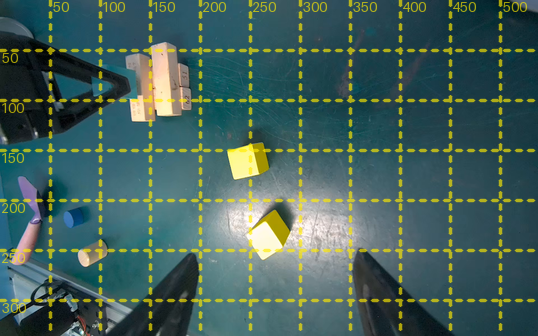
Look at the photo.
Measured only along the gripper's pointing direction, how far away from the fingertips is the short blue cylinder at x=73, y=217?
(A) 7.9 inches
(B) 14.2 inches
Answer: A
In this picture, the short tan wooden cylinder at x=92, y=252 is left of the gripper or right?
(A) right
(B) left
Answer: B
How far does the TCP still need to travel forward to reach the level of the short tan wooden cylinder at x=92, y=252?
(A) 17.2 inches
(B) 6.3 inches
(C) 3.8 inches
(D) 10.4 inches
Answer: B
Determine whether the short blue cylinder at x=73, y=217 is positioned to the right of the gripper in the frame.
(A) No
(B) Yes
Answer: A
